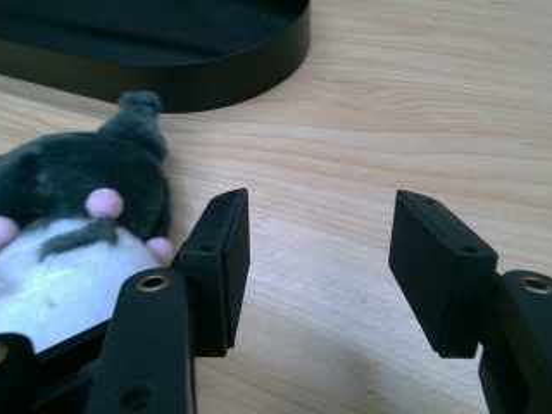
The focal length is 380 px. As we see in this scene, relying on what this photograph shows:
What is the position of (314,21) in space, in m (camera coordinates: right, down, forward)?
(0.028, -0.135, 0.270)

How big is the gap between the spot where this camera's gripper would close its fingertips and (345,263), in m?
0.042

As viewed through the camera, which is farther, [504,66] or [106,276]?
[504,66]

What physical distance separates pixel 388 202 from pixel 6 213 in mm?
140

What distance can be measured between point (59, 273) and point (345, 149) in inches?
5.36

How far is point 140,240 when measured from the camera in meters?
0.130

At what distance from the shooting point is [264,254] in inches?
6.02

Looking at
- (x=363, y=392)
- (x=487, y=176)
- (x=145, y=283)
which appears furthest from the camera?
(x=487, y=176)

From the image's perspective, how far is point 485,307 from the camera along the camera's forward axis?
6.9cm

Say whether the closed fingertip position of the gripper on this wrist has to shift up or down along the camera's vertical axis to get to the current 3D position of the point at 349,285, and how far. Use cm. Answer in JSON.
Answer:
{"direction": "down", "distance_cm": 2.3}

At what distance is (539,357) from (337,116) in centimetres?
16.8

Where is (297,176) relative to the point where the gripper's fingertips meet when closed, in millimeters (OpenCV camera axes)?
(-3, -21, 66)

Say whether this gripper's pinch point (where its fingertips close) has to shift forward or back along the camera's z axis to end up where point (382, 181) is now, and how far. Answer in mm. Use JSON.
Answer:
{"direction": "forward", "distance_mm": 61}

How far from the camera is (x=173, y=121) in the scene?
8.24 inches

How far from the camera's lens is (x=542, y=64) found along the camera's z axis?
8.75 inches

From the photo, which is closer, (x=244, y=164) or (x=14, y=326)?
(x=14, y=326)

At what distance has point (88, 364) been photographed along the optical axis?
6.4 cm

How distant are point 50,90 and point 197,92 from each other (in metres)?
0.103

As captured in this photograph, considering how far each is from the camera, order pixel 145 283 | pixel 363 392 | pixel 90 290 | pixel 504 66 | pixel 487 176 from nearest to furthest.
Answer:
pixel 145 283
pixel 90 290
pixel 363 392
pixel 487 176
pixel 504 66

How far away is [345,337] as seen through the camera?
0.130 m

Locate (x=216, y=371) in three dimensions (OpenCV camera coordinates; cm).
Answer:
(-2.0, 5.5, 12.6)

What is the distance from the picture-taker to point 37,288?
91 mm

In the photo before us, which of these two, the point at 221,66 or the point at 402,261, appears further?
the point at 221,66

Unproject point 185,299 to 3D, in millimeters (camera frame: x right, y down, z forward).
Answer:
(-16, 16, 65)

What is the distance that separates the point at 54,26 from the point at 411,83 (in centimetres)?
26.0

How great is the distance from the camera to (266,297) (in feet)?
0.463

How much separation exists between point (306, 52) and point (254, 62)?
0.167 ft
